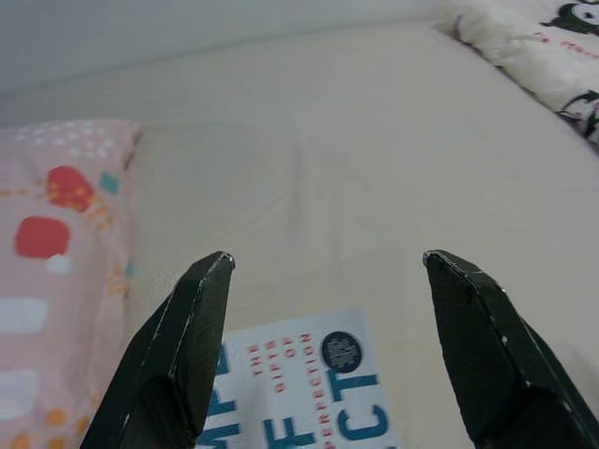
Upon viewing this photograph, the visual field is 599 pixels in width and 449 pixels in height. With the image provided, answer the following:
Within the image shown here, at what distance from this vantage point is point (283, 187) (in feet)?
1.716

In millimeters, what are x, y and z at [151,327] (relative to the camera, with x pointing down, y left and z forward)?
(21, 30, 76)

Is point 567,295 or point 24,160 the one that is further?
point 24,160

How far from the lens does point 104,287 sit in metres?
0.408

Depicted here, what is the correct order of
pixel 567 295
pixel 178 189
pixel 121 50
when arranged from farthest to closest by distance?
pixel 121 50, pixel 178 189, pixel 567 295

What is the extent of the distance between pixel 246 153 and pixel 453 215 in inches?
12.04

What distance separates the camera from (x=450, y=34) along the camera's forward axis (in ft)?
2.693

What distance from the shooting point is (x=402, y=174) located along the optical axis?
518 millimetres

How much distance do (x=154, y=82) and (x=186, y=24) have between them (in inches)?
5.78

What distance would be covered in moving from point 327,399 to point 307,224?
217mm

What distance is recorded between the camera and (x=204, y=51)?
2.757 ft

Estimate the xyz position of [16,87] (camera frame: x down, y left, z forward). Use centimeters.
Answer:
(-29.2, 61.5, 82.7)

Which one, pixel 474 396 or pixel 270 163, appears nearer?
pixel 474 396

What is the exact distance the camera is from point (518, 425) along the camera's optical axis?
0.069 metres

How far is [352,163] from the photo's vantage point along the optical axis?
541mm

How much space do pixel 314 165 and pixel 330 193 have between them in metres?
0.063

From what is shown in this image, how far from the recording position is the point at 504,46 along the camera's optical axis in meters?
0.714

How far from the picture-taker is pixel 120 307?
414 millimetres

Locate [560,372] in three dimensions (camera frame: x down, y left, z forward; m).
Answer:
(0.026, -0.045, 0.067)

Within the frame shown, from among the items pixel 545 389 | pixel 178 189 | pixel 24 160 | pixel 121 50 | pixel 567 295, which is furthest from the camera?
pixel 121 50

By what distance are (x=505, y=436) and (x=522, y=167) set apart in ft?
1.705

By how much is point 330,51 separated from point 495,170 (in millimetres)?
448
